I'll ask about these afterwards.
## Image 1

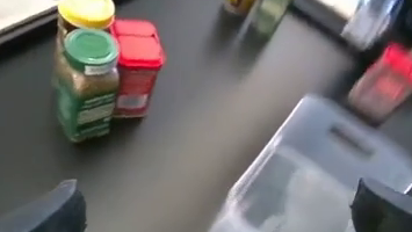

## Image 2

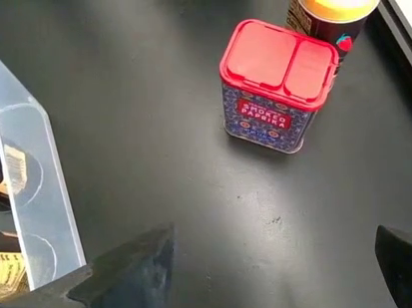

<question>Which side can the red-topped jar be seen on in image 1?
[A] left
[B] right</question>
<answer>A</answer>
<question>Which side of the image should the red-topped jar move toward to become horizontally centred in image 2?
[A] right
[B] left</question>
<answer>B</answer>
